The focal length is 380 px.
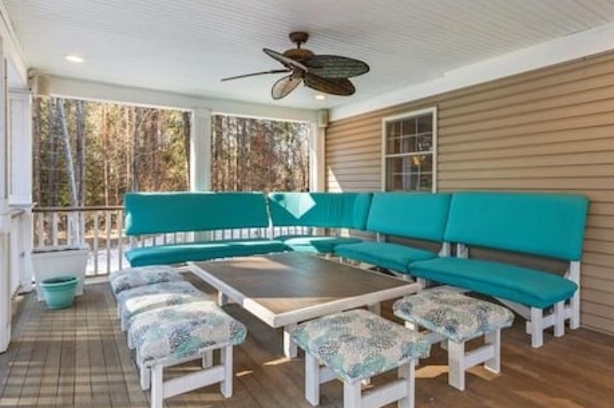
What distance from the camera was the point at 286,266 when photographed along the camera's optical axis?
3.47 metres

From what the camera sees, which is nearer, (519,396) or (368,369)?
(368,369)

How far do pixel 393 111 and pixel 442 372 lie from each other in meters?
3.91

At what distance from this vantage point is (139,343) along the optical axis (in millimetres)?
2083

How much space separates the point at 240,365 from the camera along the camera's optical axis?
107 inches

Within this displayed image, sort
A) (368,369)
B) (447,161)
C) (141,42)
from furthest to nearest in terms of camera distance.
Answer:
(447,161) > (141,42) > (368,369)

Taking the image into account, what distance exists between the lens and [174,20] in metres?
3.13

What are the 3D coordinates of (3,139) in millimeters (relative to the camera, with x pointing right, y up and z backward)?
(-2302, 493, -2906)

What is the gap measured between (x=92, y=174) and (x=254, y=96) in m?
5.63

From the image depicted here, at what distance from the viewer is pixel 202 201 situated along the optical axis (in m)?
5.25

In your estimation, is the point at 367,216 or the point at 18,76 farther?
the point at 367,216

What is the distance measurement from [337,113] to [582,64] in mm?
3826

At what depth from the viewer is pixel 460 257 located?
4.08 metres

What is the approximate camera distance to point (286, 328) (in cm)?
280

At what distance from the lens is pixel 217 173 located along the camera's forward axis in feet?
31.7

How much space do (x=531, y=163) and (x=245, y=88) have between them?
12.2 feet

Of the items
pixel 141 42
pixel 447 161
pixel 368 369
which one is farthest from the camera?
pixel 447 161

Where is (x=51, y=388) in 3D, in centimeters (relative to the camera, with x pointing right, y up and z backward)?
(-157, -113, -240)

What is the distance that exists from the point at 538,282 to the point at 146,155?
9118mm

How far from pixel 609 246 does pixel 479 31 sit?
87.0 inches

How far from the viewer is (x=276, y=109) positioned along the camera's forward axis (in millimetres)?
6390

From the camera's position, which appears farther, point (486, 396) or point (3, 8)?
point (3, 8)

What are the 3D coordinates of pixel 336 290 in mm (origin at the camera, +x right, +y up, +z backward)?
(213, -616, -2700)
